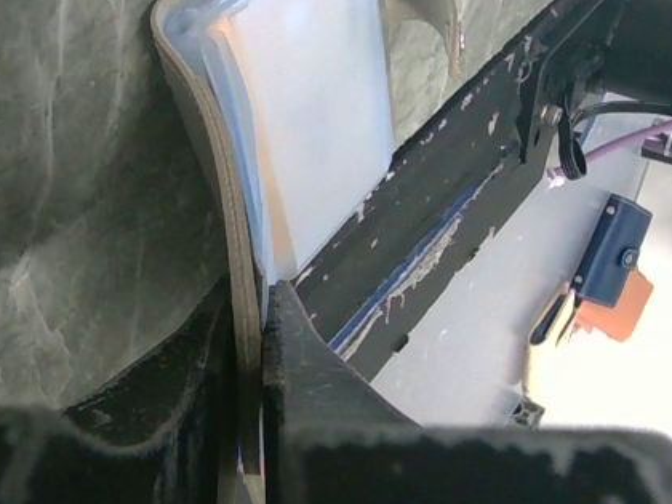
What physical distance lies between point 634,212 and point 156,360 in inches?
26.53

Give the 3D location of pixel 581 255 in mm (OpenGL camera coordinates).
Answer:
(236, -2, -689)

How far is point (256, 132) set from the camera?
17.1 cm

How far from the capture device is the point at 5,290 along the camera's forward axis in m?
0.145

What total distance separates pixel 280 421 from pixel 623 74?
37.2 cm

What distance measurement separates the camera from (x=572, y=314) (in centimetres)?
68.9

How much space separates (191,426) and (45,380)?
0.363 ft

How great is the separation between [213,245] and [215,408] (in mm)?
116

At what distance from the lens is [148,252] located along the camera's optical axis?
0.177 metres

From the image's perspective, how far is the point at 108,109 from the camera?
0.481ft

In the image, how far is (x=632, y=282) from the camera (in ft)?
2.470

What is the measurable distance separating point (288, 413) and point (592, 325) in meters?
0.719

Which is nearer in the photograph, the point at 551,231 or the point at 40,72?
the point at 40,72

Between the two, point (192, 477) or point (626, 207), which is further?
point (626, 207)

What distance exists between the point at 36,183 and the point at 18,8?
0.119 feet

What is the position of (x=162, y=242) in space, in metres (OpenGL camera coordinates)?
(-0.046, 0.003, -0.180)

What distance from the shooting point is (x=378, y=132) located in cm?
23.1

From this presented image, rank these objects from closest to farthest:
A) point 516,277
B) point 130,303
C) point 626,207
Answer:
point 130,303, point 516,277, point 626,207

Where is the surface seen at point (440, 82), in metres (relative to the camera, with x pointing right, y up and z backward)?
(0.041, 0.068, -0.277)

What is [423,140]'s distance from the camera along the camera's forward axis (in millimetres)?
286

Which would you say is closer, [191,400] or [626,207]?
[191,400]

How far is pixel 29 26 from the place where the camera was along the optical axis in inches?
4.82

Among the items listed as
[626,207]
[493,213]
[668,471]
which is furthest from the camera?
[626,207]
